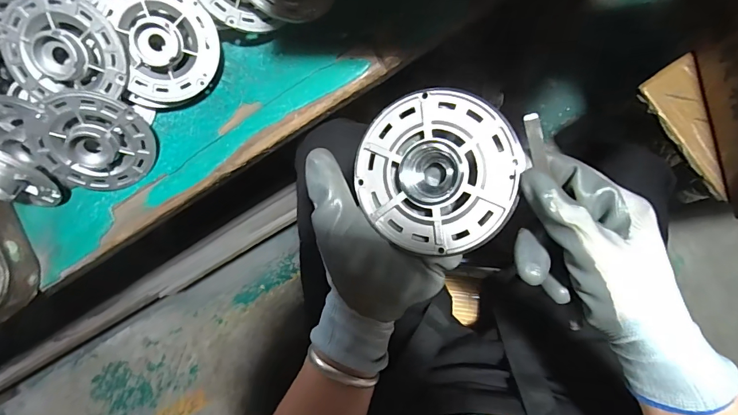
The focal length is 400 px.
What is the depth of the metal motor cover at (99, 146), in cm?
41.0
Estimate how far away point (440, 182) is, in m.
0.260
